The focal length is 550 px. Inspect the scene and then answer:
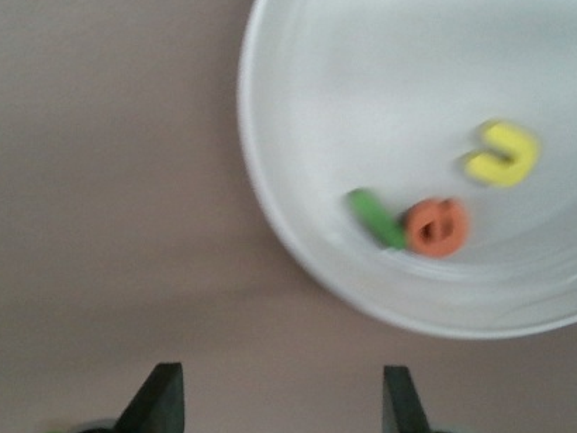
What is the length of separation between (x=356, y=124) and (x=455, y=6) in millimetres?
58

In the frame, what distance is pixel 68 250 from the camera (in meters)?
0.255

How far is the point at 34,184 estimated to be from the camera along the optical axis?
0.797ft

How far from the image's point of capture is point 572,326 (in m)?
0.256

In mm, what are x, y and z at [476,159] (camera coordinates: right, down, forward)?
(77, -23, 218)

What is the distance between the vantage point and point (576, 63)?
204 mm

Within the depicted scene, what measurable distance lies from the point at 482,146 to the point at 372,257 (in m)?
0.065

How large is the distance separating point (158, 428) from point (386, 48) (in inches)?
5.99

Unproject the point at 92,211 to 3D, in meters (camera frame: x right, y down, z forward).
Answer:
(-0.087, -0.002, 0.246)

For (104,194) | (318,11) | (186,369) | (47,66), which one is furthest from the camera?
(186,369)

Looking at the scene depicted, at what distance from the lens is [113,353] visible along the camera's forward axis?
27.6cm

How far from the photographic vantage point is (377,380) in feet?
0.900

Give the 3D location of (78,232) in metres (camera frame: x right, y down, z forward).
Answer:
(-0.094, 0.007, 0.251)

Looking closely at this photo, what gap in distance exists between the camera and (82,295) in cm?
26.4

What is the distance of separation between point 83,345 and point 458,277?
0.599 feet

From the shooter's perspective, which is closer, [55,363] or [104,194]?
[104,194]

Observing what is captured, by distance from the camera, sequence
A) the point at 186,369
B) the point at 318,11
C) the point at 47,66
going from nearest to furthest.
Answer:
the point at 318,11 < the point at 47,66 < the point at 186,369

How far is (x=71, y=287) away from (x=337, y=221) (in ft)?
0.428

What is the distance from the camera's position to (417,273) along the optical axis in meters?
0.237

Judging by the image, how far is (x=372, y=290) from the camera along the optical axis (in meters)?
0.230

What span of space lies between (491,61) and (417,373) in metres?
0.155

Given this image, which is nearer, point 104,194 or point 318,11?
point 318,11
